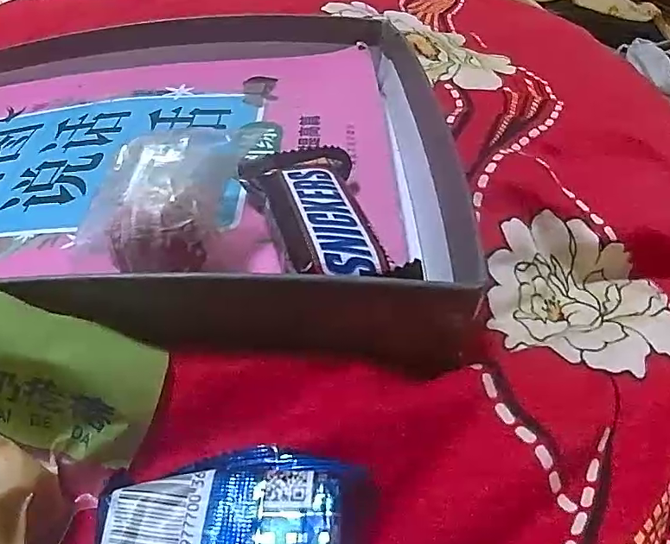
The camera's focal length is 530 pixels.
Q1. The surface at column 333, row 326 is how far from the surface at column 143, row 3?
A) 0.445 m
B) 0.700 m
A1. A

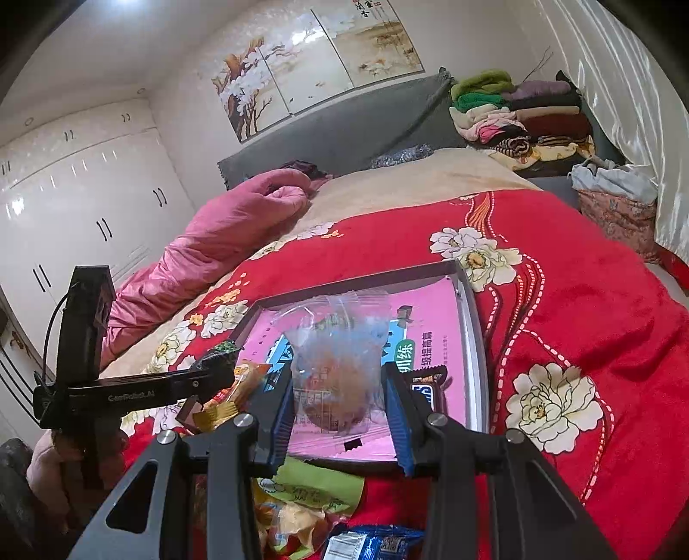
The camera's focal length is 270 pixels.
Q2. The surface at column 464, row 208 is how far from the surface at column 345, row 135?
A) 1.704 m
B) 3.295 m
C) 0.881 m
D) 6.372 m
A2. A

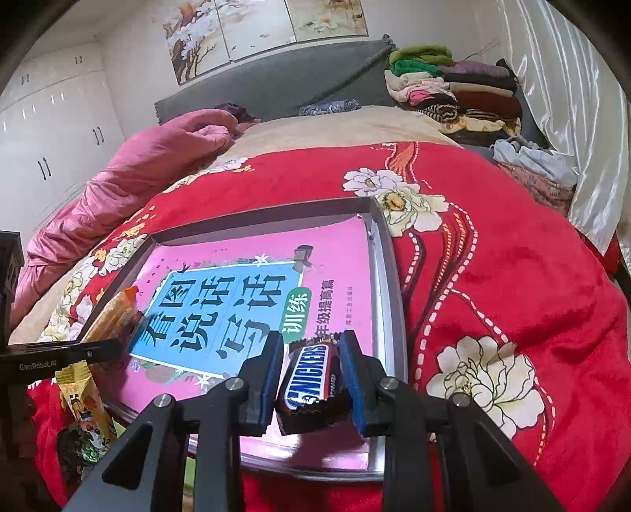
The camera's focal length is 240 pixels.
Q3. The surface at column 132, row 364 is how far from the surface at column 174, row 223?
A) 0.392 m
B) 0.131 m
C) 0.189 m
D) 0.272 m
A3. D

